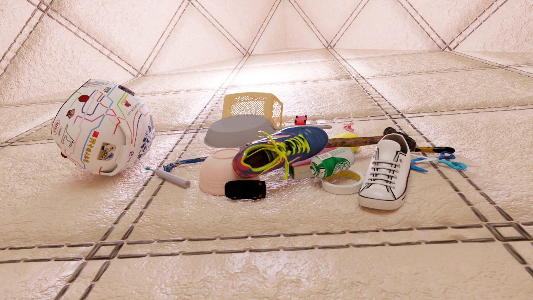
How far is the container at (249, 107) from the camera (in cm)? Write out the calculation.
Edges: (223, 102), (282, 113)
True size parallel to the image plane ≈ 19.4 cm
Size in pixels = √((282 - 223)² + (113 - 102)²) = 60 px
Focal length ≈ 380 px
Distance from the camera = focal length · true size / size in pixels = 380 · 19.4 / 60 = 122.9 cm
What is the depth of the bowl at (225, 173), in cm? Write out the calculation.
Edges: (199, 185), (259, 179)
True size parallel to the image plane ≈ 14.5 cm
Size in pixels = √((259 - 199)² + (185 - 179)²) = 60 px
Distance from the camera = focal length · true size / size in pixels = 380 · 14.5 / 60 = 91.8 cm
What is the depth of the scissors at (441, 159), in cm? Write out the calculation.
Edges: (410, 167), (466, 164)
True size parallel to the image plane ≈ 13.3 cm
Size in pixels = √((466 - 410)² + (167 - 164)²) = 56 px
Distance from the camera = focal length · true size / size in pixels = 380 · 13.3 / 56 = 90.2 cm
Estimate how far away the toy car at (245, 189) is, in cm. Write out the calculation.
Edges: (224, 189), (266, 189)
True size parallel to the image plane ≈ 9.1 cm
Size in pixels = 266 - 224 = 42 px
Distance from the camera = focal length · true size / size in pixels = 380 · 9.1 / 42 = 82.3 cm
